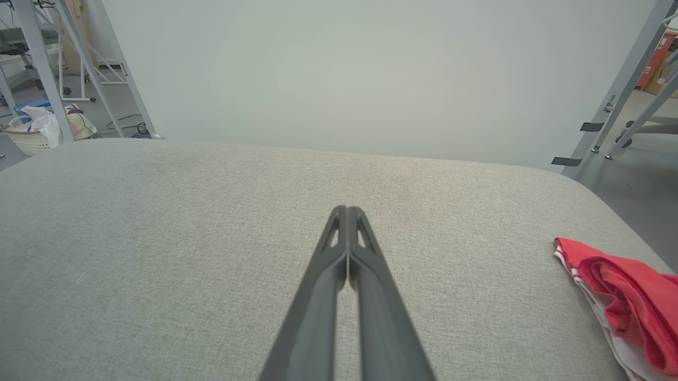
### Guess how far the garment @ (625, 296) is from the lens. Give it in metres.
About 0.199 metres.

### Point (85, 201) — depth? Give it in metres.
Depth: 0.349 metres.

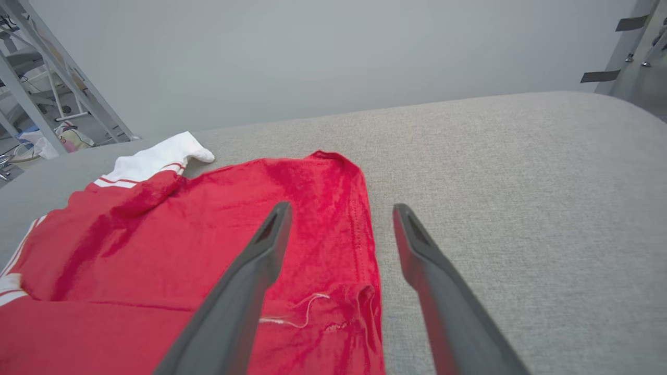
### Guess how far point (551, 264) is from the lens. Give it in metres.
About 0.166 metres.

### Point (322, 340) — depth? Give it in metres.
Depth: 0.153 metres.

